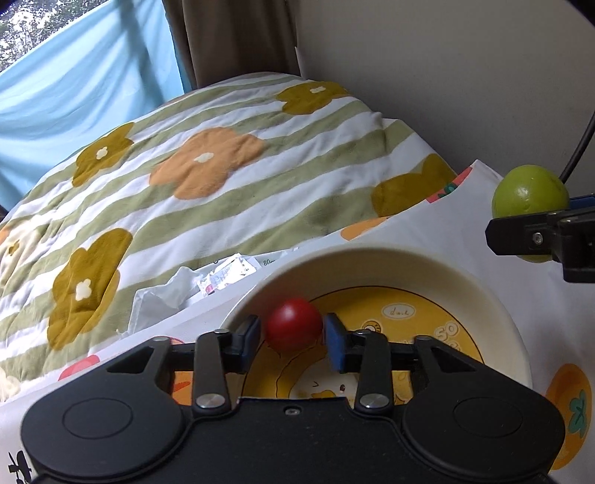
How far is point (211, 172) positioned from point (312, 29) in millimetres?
814

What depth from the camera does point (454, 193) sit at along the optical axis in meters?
0.24

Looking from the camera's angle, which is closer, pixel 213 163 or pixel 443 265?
pixel 443 265

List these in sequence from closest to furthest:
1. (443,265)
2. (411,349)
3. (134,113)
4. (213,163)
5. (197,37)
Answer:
1. (411,349)
2. (443,265)
3. (213,163)
4. (197,37)
5. (134,113)

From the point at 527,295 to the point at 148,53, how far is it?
1.46 m

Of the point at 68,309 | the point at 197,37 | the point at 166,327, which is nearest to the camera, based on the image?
the point at 166,327

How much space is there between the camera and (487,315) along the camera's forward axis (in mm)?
146

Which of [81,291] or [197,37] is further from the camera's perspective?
[197,37]

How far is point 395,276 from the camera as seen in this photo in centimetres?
17.9

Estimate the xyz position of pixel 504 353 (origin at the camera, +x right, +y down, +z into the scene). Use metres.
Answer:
(0.135, 0.060, 0.131)

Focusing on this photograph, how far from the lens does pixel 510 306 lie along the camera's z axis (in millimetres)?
170

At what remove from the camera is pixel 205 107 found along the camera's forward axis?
0.77 meters

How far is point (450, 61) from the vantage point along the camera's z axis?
0.50 metres

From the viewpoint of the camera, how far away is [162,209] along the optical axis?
0.53 meters

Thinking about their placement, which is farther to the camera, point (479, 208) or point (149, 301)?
point (149, 301)

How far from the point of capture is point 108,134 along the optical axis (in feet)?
2.56

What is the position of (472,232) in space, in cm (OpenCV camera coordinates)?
(16.2, -2.3, 21.2)

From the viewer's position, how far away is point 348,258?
17.7cm

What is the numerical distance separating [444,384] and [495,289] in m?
0.17

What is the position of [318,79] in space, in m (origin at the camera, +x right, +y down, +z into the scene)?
(0.112, -0.775, 1.023)

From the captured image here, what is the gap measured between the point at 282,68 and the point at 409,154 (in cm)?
91.6

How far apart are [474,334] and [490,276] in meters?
0.06

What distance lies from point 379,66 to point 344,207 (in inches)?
24.58
